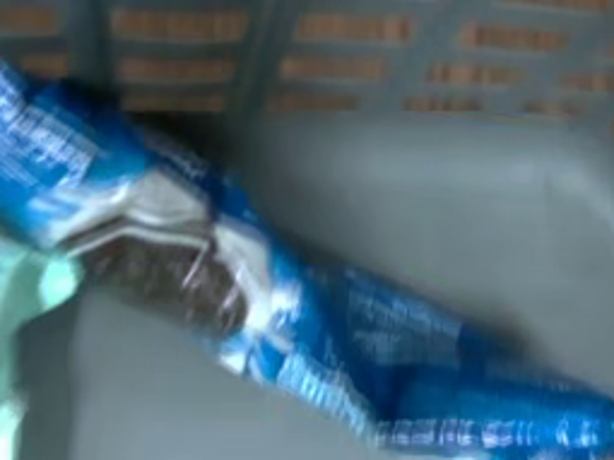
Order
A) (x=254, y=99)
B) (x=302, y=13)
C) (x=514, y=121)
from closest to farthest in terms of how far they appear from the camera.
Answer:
(x=302, y=13)
(x=254, y=99)
(x=514, y=121)

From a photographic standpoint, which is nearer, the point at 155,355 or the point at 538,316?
the point at 155,355

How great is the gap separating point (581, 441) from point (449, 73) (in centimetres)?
9.9

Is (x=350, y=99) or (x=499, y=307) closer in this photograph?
(x=350, y=99)

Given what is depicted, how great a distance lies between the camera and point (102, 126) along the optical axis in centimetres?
18.3

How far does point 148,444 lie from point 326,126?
103 mm

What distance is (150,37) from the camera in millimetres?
168

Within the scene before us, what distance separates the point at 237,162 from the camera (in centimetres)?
23.0

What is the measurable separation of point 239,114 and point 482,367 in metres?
0.096

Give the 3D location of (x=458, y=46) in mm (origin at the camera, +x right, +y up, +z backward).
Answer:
(35, 42, -177)

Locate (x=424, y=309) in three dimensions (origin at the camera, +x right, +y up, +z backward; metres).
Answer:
(0.034, -0.023, -0.223)

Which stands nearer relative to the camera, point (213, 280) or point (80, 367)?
point (213, 280)

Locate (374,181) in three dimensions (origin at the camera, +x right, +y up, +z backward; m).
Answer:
(0.021, 0.015, -0.240)

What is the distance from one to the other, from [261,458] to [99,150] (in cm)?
10.2

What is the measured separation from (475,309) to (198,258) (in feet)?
0.327

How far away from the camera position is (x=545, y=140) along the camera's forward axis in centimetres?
24.4

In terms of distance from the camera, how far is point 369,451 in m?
0.233

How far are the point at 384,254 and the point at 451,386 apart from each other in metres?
0.054

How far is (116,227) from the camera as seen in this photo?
7.21 inches

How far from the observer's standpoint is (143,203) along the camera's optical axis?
18.2 centimetres

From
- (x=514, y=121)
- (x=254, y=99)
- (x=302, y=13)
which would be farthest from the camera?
(x=514, y=121)

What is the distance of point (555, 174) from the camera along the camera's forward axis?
251 mm

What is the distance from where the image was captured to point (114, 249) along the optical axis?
0.185 meters
